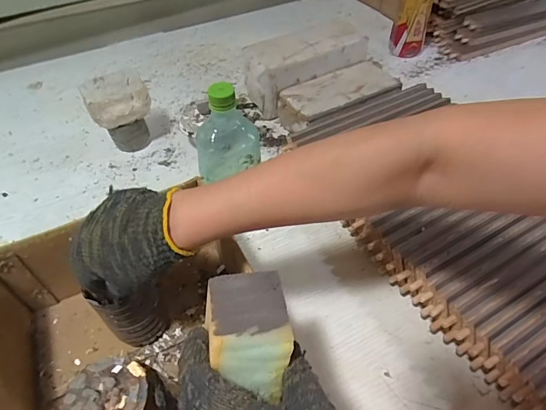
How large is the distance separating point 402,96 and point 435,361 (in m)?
0.447

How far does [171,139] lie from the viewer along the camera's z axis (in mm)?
706

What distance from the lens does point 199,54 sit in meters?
0.906

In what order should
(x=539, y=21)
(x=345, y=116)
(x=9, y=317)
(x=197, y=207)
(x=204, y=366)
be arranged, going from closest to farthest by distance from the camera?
1. (x=204, y=366)
2. (x=197, y=207)
3. (x=9, y=317)
4. (x=345, y=116)
5. (x=539, y=21)

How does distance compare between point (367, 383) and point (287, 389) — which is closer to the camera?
point (287, 389)

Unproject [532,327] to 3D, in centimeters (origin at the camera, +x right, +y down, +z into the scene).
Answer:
(27.7, 13.0, 41.2)

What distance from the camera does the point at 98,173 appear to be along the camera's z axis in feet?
2.117

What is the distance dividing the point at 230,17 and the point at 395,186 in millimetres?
901

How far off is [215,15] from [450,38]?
59.7 cm

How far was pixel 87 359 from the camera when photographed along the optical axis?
438 mm

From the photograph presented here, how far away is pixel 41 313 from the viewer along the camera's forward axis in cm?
47.4

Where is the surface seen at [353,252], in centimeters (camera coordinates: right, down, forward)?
(11.2, 6.6, 53.3)

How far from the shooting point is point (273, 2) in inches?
44.65

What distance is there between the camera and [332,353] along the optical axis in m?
0.445

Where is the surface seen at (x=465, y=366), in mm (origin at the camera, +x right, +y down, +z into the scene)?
(214, 180, 431)

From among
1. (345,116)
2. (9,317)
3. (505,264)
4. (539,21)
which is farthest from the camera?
(539,21)

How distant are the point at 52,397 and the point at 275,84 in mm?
549

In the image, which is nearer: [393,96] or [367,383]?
[367,383]

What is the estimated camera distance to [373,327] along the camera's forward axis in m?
0.468

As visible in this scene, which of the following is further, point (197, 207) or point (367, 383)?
point (367, 383)

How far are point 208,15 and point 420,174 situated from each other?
35.98 inches

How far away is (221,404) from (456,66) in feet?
2.910

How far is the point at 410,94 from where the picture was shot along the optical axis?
27.20 inches
